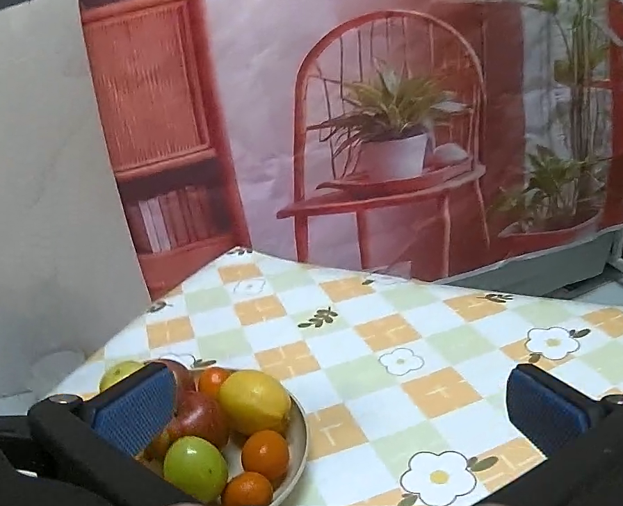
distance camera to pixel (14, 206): 1136 mm
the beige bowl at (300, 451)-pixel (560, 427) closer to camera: pixel (560, 427)
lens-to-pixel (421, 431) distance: 416 mm
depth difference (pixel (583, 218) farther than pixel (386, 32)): 339 mm
